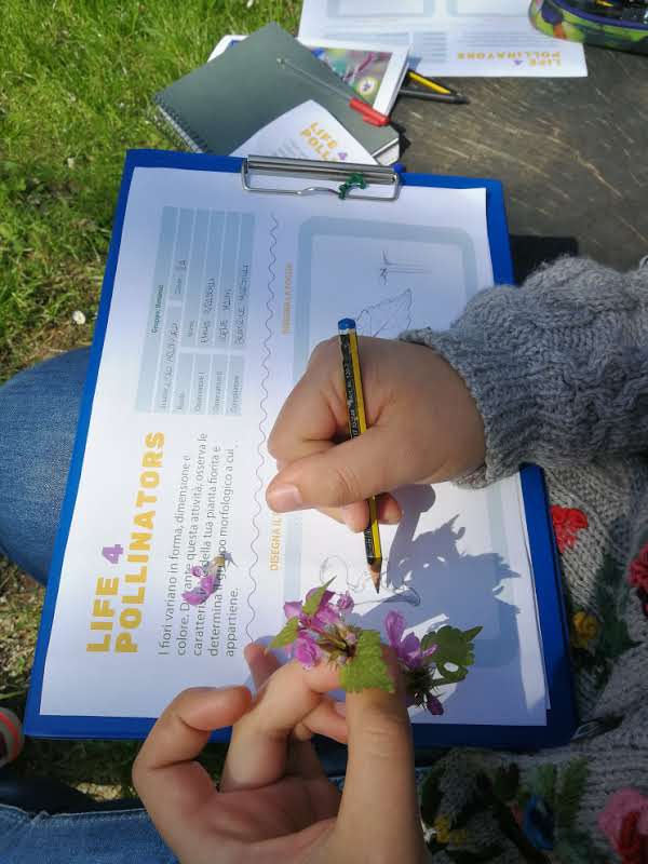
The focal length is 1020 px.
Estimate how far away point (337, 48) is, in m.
0.658
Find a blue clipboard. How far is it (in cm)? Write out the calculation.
Location: (530, 500)
Opposite edges: (98, 310), (569, 738)
Apparent size = √((569 − 98)² + (738 − 310)²) = 636 px
True size ≈ 31.2 cm
Distance from the camera = focal length × true size ÷ apparent size = 1020 × 31.2 ÷ 636 = 50.0 cm
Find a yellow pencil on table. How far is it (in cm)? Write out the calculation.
Location: (358, 430)
Opposite edges: (345, 318), (379, 590)
Apparent size = √((379 − 345)² + (590 − 318)²) = 274 px
True size ≈ 13.4 cm
Distance from the camera = focal length × true size ÷ apparent size = 1020 × 13.4 ÷ 274 = 49.9 cm
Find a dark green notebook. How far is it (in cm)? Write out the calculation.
Location: (260, 96)
Opposite edges: (157, 94), (396, 133)
Apparent size = √((396 − 157)² + (133 − 94)²) = 242 px
True size ≈ 15.3 cm
Distance from the camera = focal length × true size ÷ apparent size = 1020 × 15.3 ÷ 242 = 64.5 cm
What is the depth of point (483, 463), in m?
0.521
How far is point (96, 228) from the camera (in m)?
0.874
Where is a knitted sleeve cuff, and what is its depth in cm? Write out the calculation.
Location: (489, 397)
Opposite edges: (458, 326), (518, 466)
Apparent size = √((518 − 458)² + (466 − 326)²) = 152 px
True size ≈ 7.6 cm
Distance from the camera = focal length × true size ÷ apparent size = 1020 × 7.6 ÷ 152 = 51.0 cm
